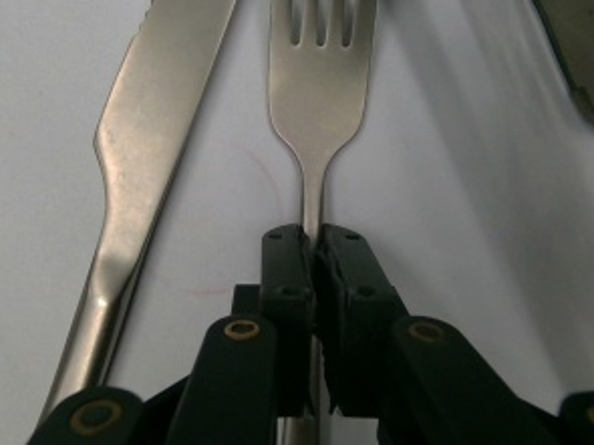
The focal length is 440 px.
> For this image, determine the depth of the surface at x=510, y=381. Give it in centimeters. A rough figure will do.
11cm
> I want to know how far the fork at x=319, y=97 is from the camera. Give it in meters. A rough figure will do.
0.11m
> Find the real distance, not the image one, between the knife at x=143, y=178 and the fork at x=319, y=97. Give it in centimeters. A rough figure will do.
5cm
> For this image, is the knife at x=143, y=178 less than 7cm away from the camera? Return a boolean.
false
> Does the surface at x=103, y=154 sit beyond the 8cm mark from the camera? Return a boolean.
true
